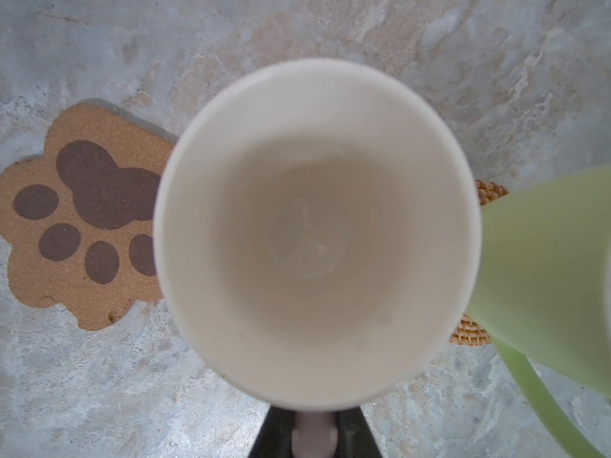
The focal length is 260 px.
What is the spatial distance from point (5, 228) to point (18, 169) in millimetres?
36

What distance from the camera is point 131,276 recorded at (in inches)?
6.67

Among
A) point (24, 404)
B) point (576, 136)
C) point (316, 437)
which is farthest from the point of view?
point (576, 136)

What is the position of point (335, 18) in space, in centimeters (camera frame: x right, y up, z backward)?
(2.1, 13.8, -18.9)

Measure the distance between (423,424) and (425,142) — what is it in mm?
198

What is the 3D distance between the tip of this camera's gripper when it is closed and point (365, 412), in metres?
0.12

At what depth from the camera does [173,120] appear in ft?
0.60

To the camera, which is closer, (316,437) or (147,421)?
(316,437)

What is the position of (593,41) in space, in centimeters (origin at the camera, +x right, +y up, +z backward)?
(21.3, 12.9, -19.4)

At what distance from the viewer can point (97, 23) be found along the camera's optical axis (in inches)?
7.27

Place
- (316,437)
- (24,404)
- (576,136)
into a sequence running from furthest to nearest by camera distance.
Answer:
(576,136), (24,404), (316,437)

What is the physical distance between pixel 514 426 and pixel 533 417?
1.5 cm

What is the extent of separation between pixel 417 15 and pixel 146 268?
0.816 ft

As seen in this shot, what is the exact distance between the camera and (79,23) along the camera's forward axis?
0.603 feet

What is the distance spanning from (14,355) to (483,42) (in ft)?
1.24

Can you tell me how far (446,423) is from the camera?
18.0cm

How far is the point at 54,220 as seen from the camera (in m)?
0.17

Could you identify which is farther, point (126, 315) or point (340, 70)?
point (126, 315)

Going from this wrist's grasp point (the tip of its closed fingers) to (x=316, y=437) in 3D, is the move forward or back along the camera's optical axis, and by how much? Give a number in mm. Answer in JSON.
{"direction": "back", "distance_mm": 29}

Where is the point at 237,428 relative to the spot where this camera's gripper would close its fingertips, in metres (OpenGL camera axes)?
(-0.049, -0.073, -0.080)

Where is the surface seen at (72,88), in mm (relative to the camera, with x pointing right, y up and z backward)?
(-157, 88, -182)

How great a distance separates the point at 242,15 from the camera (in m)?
0.19

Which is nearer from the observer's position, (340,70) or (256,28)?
(340,70)

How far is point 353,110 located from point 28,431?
0.889 ft

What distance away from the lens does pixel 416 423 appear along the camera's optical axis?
0.586 feet

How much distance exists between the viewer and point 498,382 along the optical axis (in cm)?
18.3

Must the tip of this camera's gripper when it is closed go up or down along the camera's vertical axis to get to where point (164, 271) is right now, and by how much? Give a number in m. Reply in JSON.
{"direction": "up", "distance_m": 0.045}
